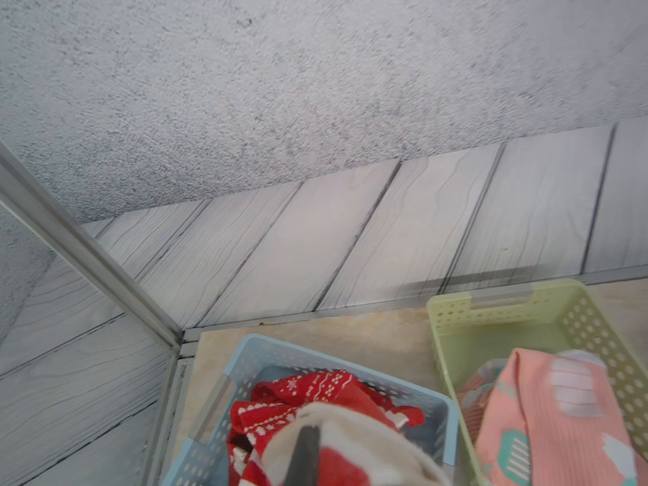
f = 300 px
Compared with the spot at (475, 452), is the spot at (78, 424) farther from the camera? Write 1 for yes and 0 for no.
1
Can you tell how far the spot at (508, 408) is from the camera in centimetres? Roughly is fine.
From the viewpoint of this photo, the spot at (508, 408) is 32 centimeters away.
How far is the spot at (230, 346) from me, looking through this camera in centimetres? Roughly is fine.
From the viewpoint of this photo, the spot at (230, 346) is 50 centimeters away.
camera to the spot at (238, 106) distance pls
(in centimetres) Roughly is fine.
Seen from the camera, the spot at (238, 106) lies at a depth of 29 centimeters.
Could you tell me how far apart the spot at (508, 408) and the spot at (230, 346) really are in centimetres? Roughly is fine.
The vector from the spot at (508, 408) to the spot at (230, 346) has a length of 40 centimeters.
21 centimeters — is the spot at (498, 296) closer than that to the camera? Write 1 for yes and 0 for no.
0
